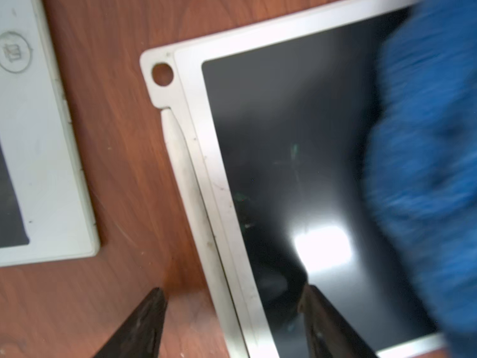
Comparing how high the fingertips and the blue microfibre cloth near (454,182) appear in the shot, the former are lower.
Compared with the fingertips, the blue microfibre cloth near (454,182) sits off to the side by 6.9 cm to the right.
